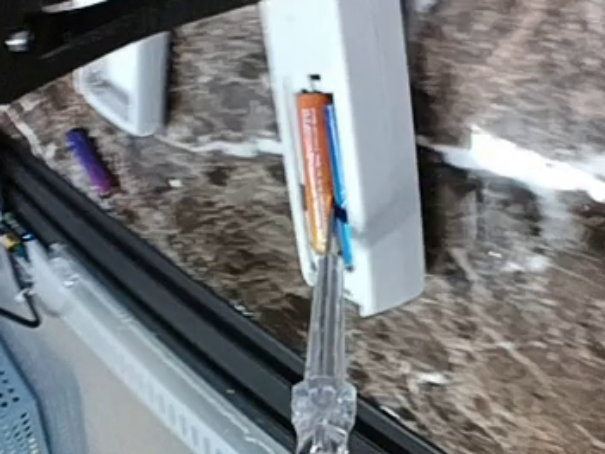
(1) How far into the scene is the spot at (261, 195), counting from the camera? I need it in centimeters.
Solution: 20.5 cm
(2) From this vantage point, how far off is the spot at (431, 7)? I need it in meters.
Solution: 0.134 m
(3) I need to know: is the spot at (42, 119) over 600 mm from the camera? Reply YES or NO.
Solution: NO
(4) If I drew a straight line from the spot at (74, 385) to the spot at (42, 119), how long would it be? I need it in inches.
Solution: 9.6 in
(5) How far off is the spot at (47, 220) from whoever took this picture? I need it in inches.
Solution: 15.2 in
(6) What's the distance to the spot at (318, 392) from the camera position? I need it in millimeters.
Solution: 104 mm
